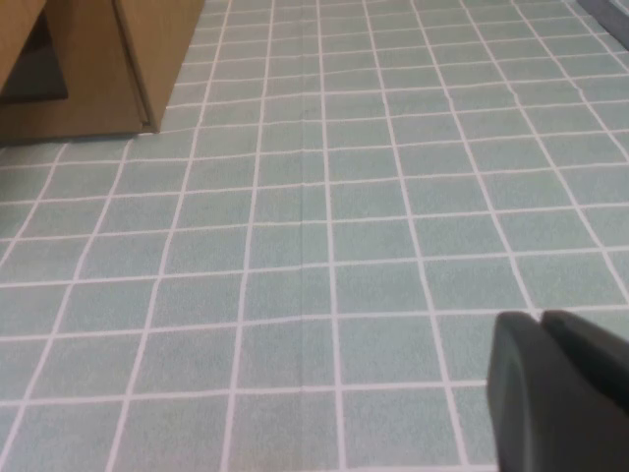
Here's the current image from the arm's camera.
In this picture, how far from the camera is the spot at x=597, y=393? Use a full sentence. Answer: Measured from the camera, the spot at x=597, y=393 is 7.9 cm away.
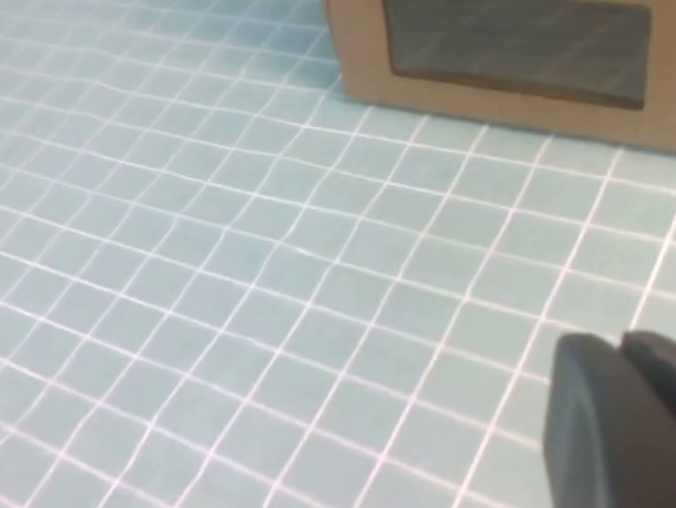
In this picture, how far from the camera is the spot at x=403, y=56? Use a full sentence. Answer: Measured from the camera, the spot at x=403, y=56 is 60.5 cm away.
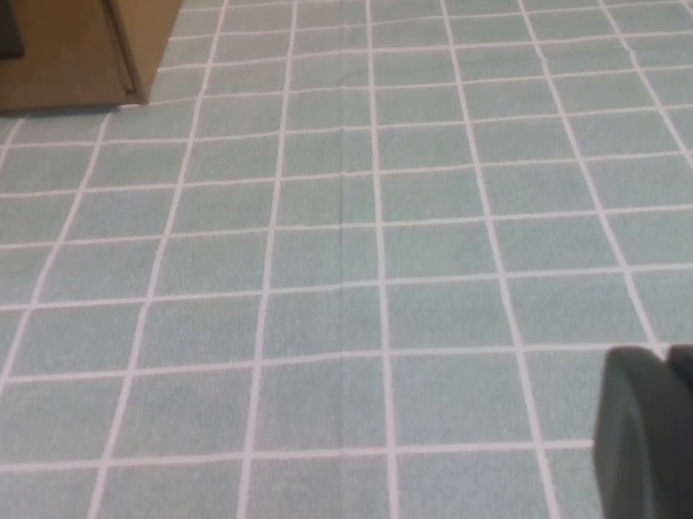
In this picture, how far from the camera is the spot at x=115, y=371? Use a full sentence. Answer: Measured from the camera, the spot at x=115, y=371 is 29.3 cm away.
